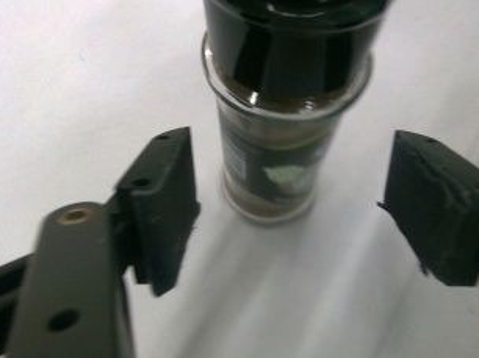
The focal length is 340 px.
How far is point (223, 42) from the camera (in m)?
0.068
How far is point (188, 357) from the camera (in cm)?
12.1
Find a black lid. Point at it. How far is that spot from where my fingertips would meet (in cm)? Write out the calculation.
Where the fingertips would meet: at (286, 171), depth ≈ 10.8 cm
Black lid: at (288, 42), depth ≈ 6.0 cm
Ahead = object depth - fingertip depth = 6.0 - 10.8 = -4.8 cm
Right of the fingertips ≈ -0.2 cm
Down from the fingertips ≈ -2.1 cm
Straight-line distance = √(ahead² + right² + down²) = √((-4.8)² + (-0.2)² + (-2.1)²) = 5.2 cm
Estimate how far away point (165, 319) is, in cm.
12.6
